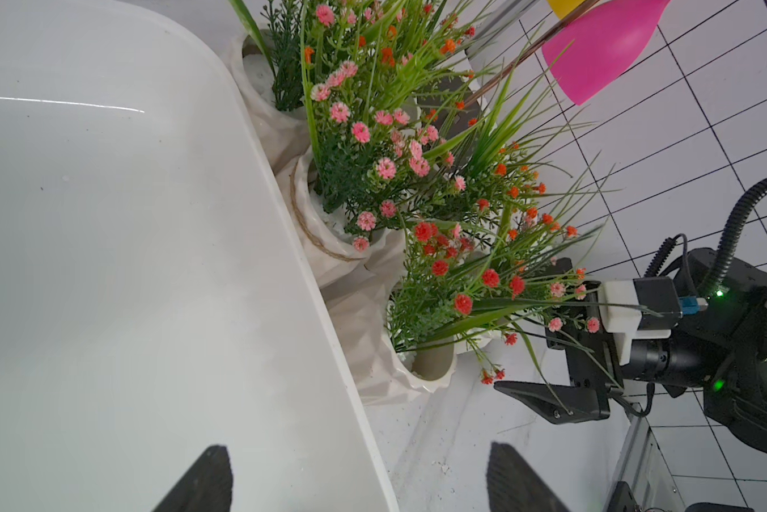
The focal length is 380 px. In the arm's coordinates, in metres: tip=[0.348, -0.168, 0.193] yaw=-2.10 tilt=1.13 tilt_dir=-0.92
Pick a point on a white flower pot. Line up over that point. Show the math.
White flower pot: pixel (282, 128)
Where the gripper would land: (157, 471)
Error right in the image: about 0.017 m
Error up in the image: about 0.192 m
Image right, in the arm's axes = (cos(yaw), sin(yaw)) = (cos(-2.10), sin(-2.10)) = (-0.505, -0.863)
Image up, in the arm's axes = (-sin(yaw), cos(yaw)) = (0.863, -0.505)
Move = error right * image right + error up * image up = 0.017 * (-0.505, -0.863) + 0.192 * (0.863, -0.505) = (0.157, -0.112) m
Target = tip + move = (0.348, -0.168) + (0.157, -0.112) = (0.505, -0.280) m
Distance to move = sqrt(0.157^2 + (-0.112)^2) = 0.193 m
Lined up before moving (within 0.02 m)? 0.193 >= 0.02, so no
